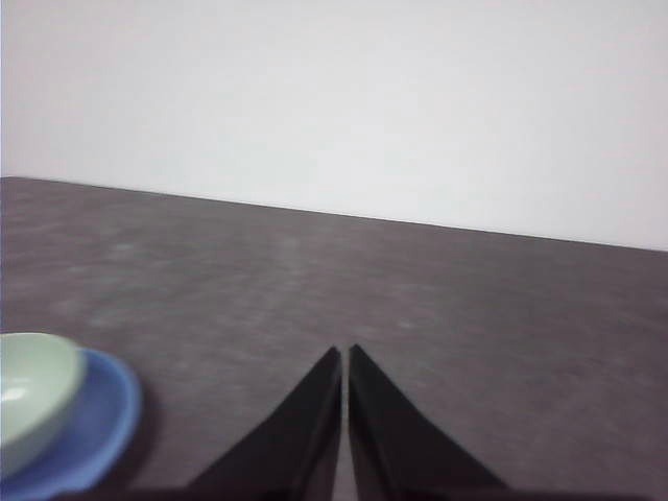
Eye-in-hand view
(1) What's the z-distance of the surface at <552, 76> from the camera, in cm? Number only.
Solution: 62.9
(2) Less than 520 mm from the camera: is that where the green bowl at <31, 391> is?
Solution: yes
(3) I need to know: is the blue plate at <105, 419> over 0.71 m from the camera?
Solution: no
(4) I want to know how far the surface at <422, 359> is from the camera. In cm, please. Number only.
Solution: 46.3
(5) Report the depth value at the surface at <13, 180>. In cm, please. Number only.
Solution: 89.3
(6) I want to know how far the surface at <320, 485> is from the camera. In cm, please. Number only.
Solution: 9.0
